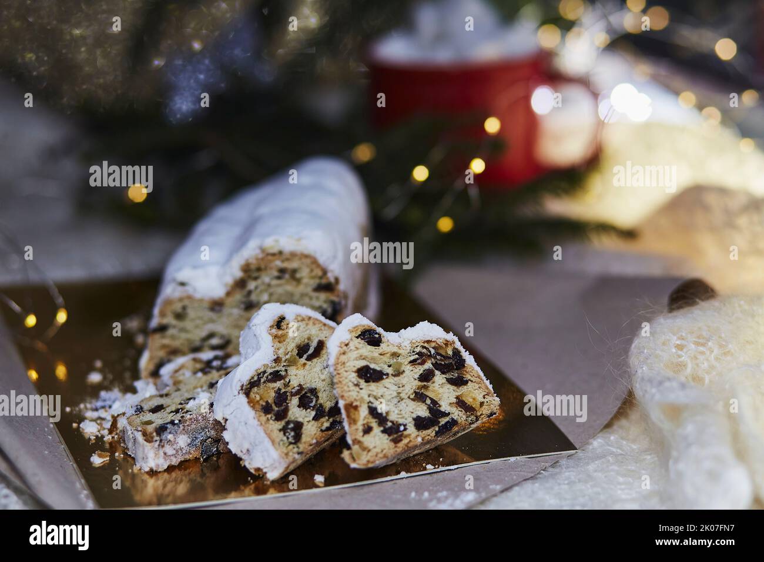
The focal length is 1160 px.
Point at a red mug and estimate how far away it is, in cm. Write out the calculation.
Pixel: (481, 98)
Endpoints: (371, 70), (597, 144)
Apparent size = √((597 − 371)² + (144 − 70)²) = 238 px
Actual size ≈ 12.9 cm
Depth = focal length × actual size ÷ apparent size = 1160 × 12.9 ÷ 238 = 62.9 cm
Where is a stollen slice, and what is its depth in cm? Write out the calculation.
Pixel: (280, 391)
Endpoints: (268, 477), (292, 304)
Apparent size = √((292 − 268)² + (477 − 304)²) = 175 px
Actual size ≈ 6.8 cm
Depth = focal length × actual size ÷ apparent size = 1160 × 6.8 ÷ 175 = 45.1 cm
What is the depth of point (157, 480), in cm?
44.5
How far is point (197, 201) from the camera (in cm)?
64.3
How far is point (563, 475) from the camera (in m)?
0.438
